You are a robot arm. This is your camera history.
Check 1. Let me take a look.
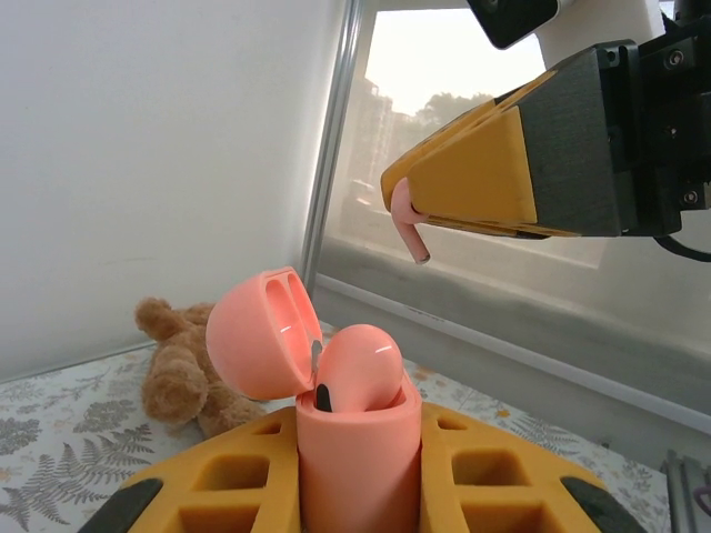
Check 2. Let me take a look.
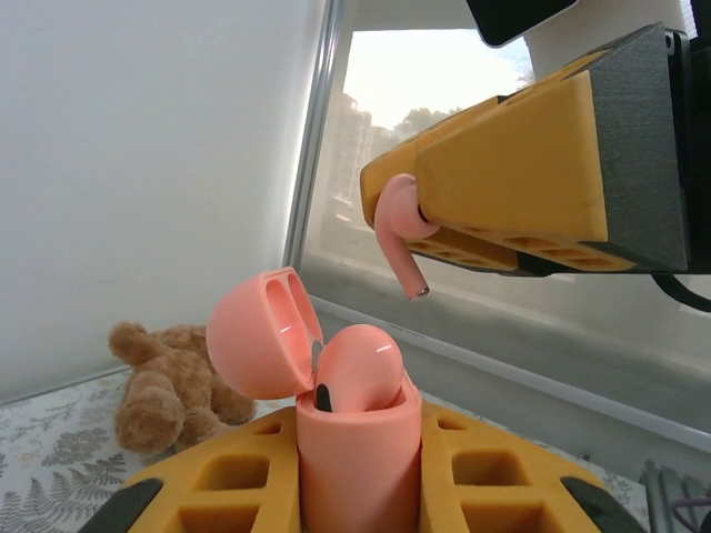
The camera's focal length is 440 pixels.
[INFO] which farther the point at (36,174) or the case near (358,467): point at (36,174)
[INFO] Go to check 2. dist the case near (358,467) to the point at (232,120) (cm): 81.2
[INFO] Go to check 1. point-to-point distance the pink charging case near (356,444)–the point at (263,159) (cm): 83.5
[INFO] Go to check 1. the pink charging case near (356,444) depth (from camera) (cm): 6.4
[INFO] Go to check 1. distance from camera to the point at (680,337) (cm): 69.0
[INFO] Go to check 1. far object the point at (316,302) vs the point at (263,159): point at (316,302)
